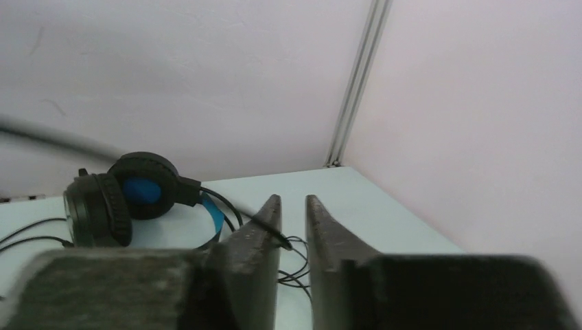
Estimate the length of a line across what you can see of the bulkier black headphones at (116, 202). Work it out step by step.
Physical size ≈ 16.6 cm
Opposite edges: (67, 219), (191, 178)
Size in pixels = √((191 - 67)² + (219 - 178)²) = 131 px
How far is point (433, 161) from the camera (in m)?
0.599
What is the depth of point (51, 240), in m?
0.376
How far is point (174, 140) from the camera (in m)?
0.582
